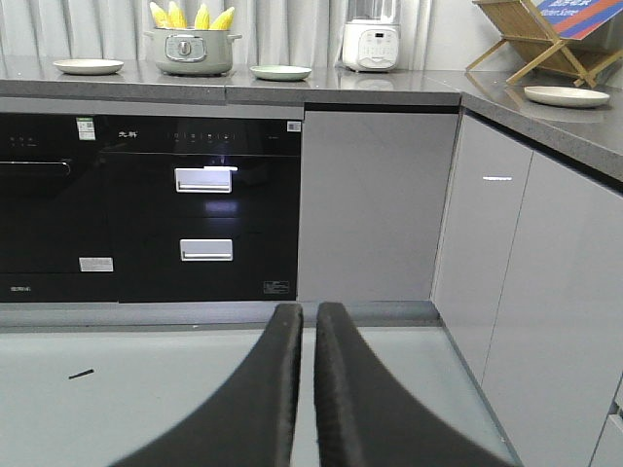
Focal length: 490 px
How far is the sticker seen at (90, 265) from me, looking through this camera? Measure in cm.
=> Its depth is about 155.1cm.
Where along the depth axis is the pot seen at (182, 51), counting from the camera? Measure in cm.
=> The camera is 143.2cm from the pot seen at (182, 51).
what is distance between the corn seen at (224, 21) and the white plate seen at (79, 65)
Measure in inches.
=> I get 18.1in.
